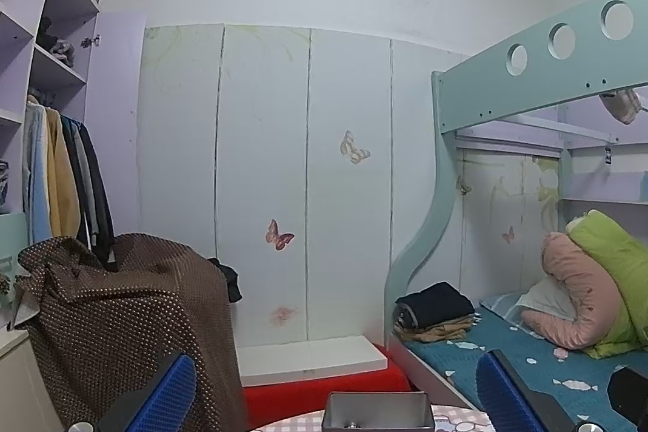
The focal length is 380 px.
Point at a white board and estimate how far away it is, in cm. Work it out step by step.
Position in the image: (348, 118)
Endpoints: (307, 185), (390, 185)
Size in pixels = 390 - 307 = 83 px
True size ~ 39.6 cm
Depth = focal length * true size / size in pixels = 380 * 39.6 / 83 = 181.3 cm
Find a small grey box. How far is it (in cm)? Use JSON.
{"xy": [368, 430], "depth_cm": 43.2}
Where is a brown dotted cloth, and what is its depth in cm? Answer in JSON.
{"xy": [102, 332], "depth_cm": 78.8}
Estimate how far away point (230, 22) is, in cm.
145.6
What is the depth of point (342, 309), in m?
1.776
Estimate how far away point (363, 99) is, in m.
1.663
